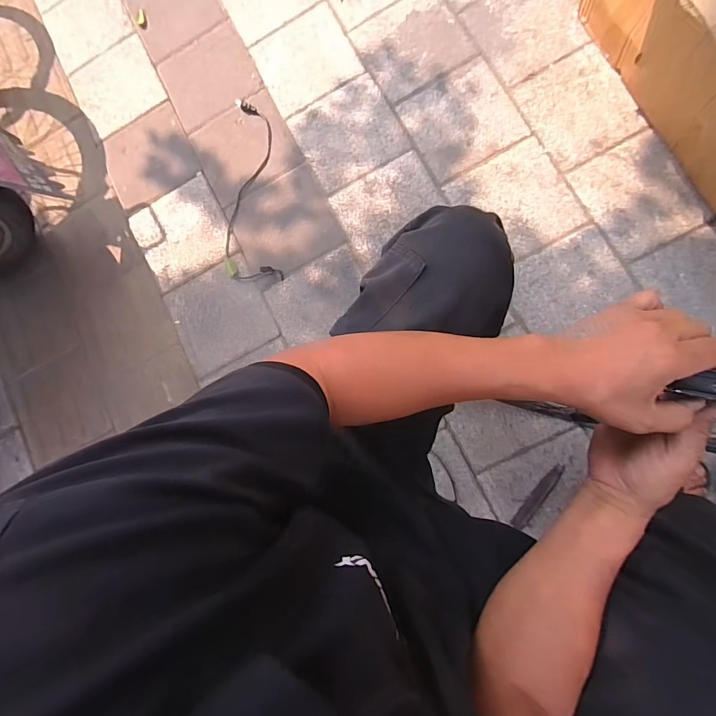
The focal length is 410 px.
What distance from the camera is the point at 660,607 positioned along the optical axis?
1.379 ft

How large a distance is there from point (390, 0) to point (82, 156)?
36.24 inches

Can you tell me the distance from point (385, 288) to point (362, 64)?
0.872m

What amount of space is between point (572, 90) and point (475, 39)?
267 mm

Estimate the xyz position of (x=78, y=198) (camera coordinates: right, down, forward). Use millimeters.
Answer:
(-761, -435, 1121)

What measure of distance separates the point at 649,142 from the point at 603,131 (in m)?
0.094

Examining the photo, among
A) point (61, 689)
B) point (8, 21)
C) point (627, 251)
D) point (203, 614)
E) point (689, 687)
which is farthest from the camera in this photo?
point (8, 21)

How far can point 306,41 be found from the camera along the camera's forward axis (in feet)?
3.494

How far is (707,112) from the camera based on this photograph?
747 millimetres

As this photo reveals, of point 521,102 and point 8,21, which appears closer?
point 521,102

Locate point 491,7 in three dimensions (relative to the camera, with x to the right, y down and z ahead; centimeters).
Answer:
(31.9, -84.0, 98.5)

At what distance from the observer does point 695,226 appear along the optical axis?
85.2cm

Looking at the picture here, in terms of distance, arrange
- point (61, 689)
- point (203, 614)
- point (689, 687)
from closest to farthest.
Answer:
point (61, 689), point (203, 614), point (689, 687)

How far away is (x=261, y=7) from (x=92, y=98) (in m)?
0.531

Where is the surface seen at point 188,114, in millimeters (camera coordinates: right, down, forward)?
(-451, -650, 1098)

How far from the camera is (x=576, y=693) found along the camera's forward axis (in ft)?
1.217

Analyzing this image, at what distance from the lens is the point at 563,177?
36.51 inches

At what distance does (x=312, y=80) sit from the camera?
3.463 feet

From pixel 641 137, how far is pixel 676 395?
0.815 metres

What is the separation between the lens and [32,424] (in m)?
1.079

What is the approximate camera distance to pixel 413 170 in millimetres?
984

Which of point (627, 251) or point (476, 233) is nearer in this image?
point (476, 233)

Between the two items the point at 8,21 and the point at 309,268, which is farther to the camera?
the point at 8,21
